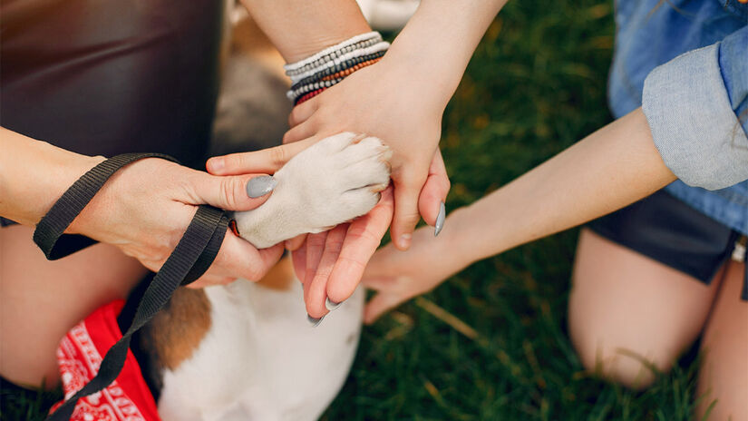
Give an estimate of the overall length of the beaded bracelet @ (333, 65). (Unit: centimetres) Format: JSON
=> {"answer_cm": 7.0}
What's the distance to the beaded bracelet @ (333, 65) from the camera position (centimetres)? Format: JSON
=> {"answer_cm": 52.9}
